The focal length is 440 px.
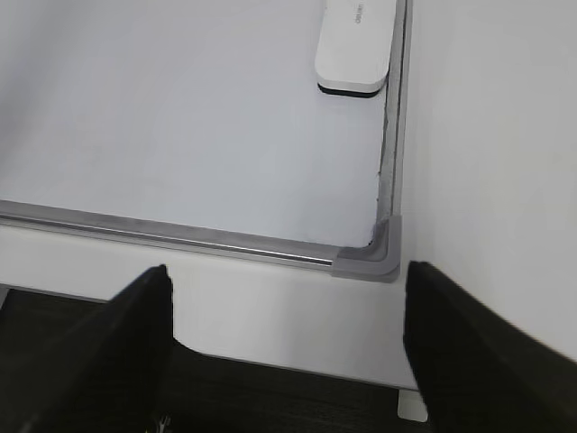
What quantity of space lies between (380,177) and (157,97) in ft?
0.69

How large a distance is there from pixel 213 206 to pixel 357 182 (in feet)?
0.38

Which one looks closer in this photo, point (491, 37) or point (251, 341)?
point (251, 341)

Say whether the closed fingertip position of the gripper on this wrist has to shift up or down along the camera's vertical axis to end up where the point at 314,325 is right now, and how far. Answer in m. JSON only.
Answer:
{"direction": "down", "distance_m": 0.061}

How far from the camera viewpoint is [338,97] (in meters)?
0.38

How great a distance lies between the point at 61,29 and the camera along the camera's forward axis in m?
0.44

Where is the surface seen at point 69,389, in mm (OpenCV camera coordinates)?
(-33, 28, 66)

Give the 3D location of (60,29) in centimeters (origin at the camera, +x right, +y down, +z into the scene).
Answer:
(-22.7, -16.9, 44.1)

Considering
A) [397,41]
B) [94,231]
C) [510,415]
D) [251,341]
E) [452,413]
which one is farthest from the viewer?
[397,41]

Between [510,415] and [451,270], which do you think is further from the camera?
[451,270]

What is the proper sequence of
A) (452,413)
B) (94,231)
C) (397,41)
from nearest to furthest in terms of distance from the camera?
(452,413) → (94,231) → (397,41)

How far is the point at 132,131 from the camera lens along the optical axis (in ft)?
1.25

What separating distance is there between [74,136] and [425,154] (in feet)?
0.97

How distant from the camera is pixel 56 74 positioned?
41.6cm

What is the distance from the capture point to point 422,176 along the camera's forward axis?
1.151 feet

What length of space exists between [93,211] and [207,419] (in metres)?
0.72

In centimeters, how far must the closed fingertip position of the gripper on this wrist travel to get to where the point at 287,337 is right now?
19.7

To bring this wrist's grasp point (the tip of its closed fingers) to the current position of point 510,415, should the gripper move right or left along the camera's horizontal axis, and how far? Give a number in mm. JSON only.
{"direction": "right", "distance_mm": 36}

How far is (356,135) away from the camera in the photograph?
36.6 cm

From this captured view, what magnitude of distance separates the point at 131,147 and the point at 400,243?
0.765 feet

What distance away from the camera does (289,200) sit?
0.34 m

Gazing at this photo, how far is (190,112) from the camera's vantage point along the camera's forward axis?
38.7cm

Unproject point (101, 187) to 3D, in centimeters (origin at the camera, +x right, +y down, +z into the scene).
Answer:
(-15.3, -1.0, 36.0)

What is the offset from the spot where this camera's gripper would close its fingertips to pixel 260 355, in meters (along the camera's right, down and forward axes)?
(-0.020, 0.080, 0.181)

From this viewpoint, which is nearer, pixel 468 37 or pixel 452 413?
pixel 452 413

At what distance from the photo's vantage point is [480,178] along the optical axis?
0.35 meters

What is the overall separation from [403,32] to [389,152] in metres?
0.13
